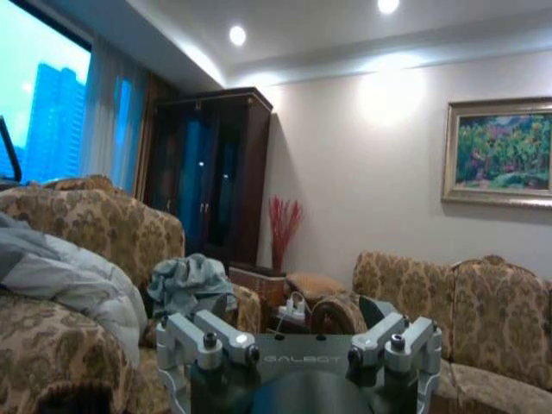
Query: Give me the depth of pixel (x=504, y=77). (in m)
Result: Maybe 2.35 m.
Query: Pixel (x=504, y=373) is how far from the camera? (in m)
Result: Pixel (x=504, y=373) sits about 1.84 m away.
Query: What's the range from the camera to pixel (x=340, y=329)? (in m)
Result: The camera is 1.83 m from pixel (x=340, y=329).
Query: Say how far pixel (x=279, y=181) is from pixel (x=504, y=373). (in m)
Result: Roughly 2.32 m.
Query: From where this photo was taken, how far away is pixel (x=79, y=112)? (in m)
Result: 3.18 m.
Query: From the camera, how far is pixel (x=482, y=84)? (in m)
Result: I'd say 2.42 m.
